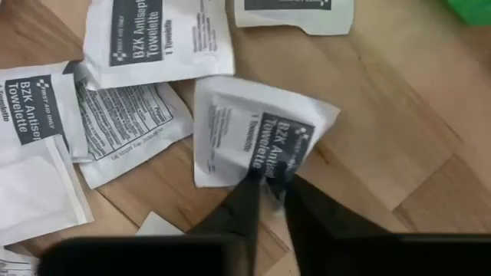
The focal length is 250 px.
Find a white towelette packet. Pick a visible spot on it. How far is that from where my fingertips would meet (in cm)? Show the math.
Where the fingertips would meet: at (274, 180), depth ≈ 10.9 cm
White towelette packet: at (261, 123), depth ≈ 9.1 cm
Ahead = object depth - fingertip depth = 9.1 - 10.9 = -1.8 cm
Right of the fingertips ≈ -0.6 cm
Down from the fingertips ≈ -2.4 cm
Distance = √(ahead² + right² + down²) = √((-1.8)² + (-0.6)² + (-2.4)²) = 3.1 cm
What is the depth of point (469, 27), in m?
0.088
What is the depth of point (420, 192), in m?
0.094
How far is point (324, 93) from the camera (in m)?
0.091
